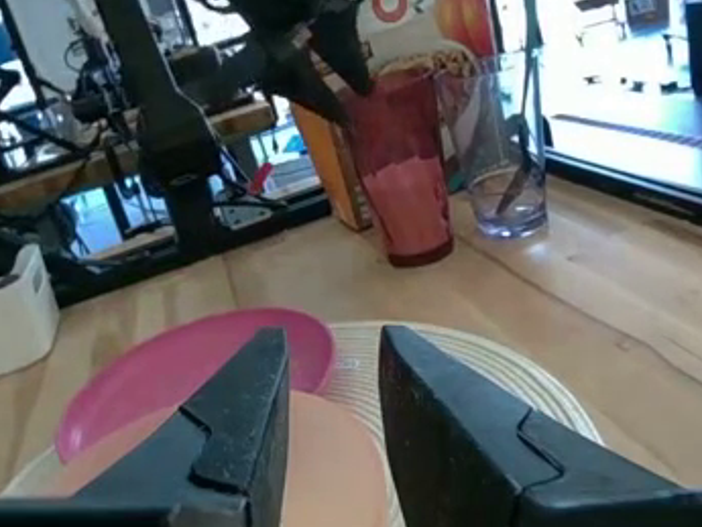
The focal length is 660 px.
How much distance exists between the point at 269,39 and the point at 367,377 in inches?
9.76

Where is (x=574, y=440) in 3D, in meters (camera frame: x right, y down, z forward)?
(0.023, 0.018, 0.070)

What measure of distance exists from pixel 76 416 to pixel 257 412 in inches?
16.53

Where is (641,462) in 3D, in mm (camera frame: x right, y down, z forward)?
(135, 93, 324)

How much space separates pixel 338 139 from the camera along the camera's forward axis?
25.71 inches

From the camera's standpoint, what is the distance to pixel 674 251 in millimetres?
500

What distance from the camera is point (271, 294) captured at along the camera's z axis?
61.4 cm

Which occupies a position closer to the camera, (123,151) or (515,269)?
(515,269)

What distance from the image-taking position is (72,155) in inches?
69.38

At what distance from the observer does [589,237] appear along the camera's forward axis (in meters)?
0.556

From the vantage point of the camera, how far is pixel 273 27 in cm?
47.8

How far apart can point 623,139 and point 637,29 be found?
65.11 inches

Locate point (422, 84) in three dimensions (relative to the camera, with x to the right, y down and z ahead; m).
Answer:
(0.057, -0.147, 0.546)

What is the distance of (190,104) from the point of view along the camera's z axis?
0.689 meters

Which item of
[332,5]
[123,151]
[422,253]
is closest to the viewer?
[332,5]

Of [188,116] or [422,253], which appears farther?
[188,116]

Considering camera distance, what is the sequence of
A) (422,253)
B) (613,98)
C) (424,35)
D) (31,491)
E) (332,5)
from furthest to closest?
1. (613,98)
2. (424,35)
3. (422,253)
4. (332,5)
5. (31,491)

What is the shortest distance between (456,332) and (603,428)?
138mm

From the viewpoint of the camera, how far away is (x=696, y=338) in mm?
402

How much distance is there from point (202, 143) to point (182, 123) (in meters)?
0.031

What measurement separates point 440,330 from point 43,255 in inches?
18.72

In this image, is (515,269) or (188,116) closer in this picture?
(515,269)

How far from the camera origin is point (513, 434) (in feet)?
0.231
